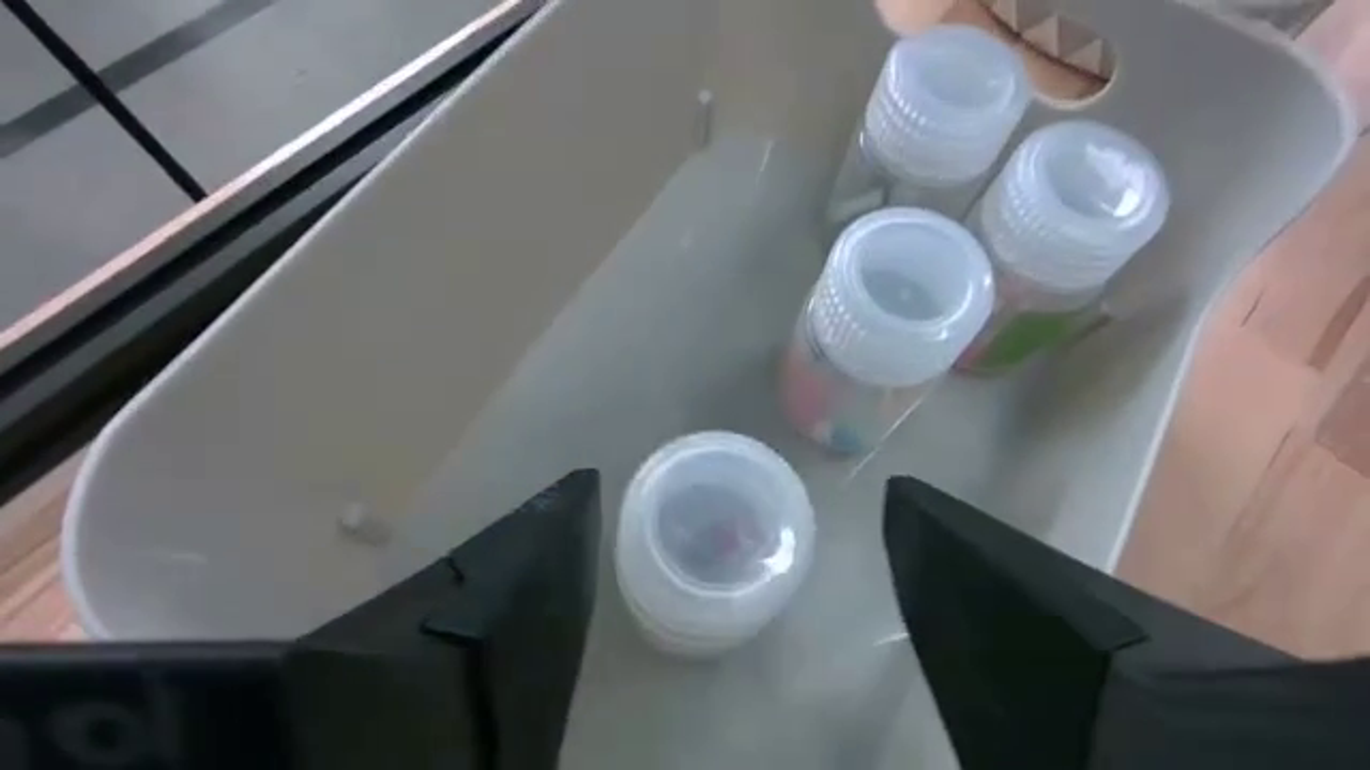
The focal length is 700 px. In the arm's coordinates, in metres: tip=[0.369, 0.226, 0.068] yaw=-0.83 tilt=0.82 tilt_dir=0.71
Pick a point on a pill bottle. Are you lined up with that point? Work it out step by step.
Pill bottle: pixel (713, 533)
Spot straight below the gripper: (747, 531)
Gap right in the image: about -0.006 m
Gap up in the image: about 0.001 m
Image right, in the arm's axes = (cos(yaw), sin(yaw)) = (cos(-0.83), sin(-0.83)) = (0.675, -0.738)
Image up, in the arm's axes = (-sin(yaw), cos(yaw)) = (0.738, 0.675)
Move = gap right * image right + gap up * image up = -0.006 * (0.675, -0.738) + 0.001 * (0.738, 0.675) = (-0.003, 0.005) m
Target = tip + move = (0.369, 0.226) + (-0.003, 0.005) = (0.366, 0.231) m
Length of the move = sqrt((-0.003)^2 + 0.005^2) = 0.006 m
Lined up (within 0.02 m)? 0.006 < 0.02, so yes
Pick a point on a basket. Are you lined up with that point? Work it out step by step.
Basket: pixel (322, 386)
Spot straight below the gripper: (747, 531)
Gap right in the image: about -0.079 m
Gap up in the image: about 0.028 m
Image right, in the arm's axes = (cos(yaw), sin(yaw)) = (cos(-0.83), sin(-0.83)) = (0.675, -0.738)
Image up, in the arm's axes = (-sin(yaw), cos(yaw)) = (0.738, 0.675)
Move = gap right * image right + gap up * image up = -0.079 * (0.675, -0.738) + 0.028 * (0.738, 0.675) = (-0.033, 0.077) m
Target = tip + move = (0.369, 0.226) + (-0.033, 0.077) = (0.336, 0.303) m
Length of the move = sqrt((-0.033)^2 + 0.077^2) = 0.084 m
Lined up (within 0.02 m)? 0.084 >= 0.02, so no
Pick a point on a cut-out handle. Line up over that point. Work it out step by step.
Cut-out handle: pixel (1062, 52)
Spot straight below the gripper: (747, 531)
Gap right in the image: about 0.121 m
Gap up in the image: about 0.180 m
Image right, in the arm's axes = (cos(yaw), sin(yaw)) = (cos(-0.83), sin(-0.83)) = (0.675, -0.738)
Image up, in the arm's axes = (-sin(yaw), cos(yaw)) = (0.738, 0.675)
Move = gap right * image right + gap up * image up = 0.121 * (0.675, -0.738) + 0.180 * (0.738, 0.675) = (0.215, 0.032) m
Target = tip + move = (0.369, 0.226) + (0.215, 0.032) = (0.584, 0.258) m
Length of the move = sqrt(0.215^2 + 0.032^2) = 0.217 m
Already lined up (within 0.02 m)? 0.217 >= 0.02, so no
